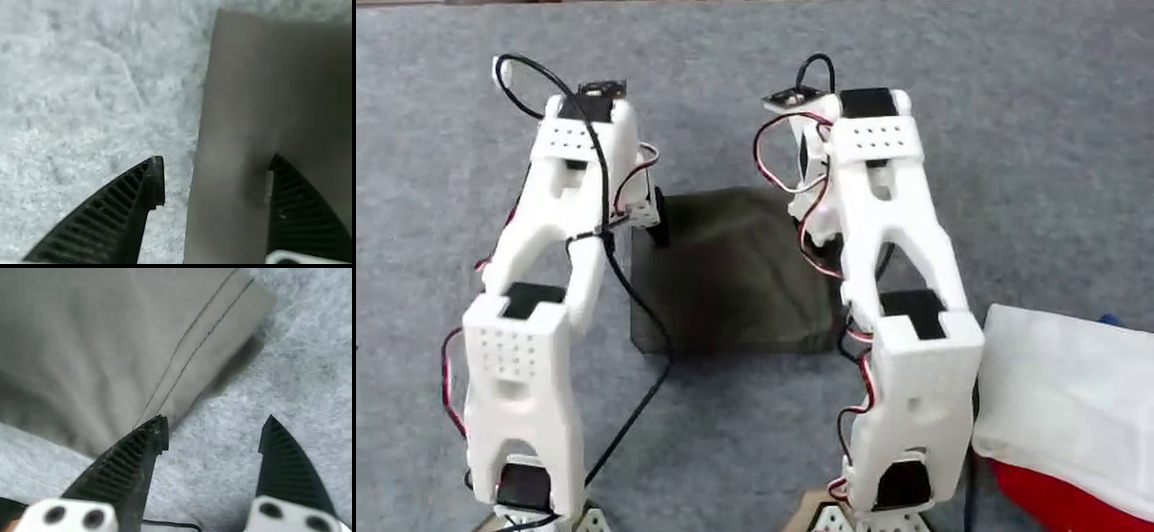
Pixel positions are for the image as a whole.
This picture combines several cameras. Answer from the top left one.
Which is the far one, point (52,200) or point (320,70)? My answer is point (52,200).
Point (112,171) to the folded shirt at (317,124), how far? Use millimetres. approx 99 mm
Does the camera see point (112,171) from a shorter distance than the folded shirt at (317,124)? No
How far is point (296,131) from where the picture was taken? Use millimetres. Roughly 137 mm from the viewpoint.
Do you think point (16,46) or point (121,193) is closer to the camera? Point (121,193), it seems.
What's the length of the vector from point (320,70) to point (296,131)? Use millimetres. ~26 mm
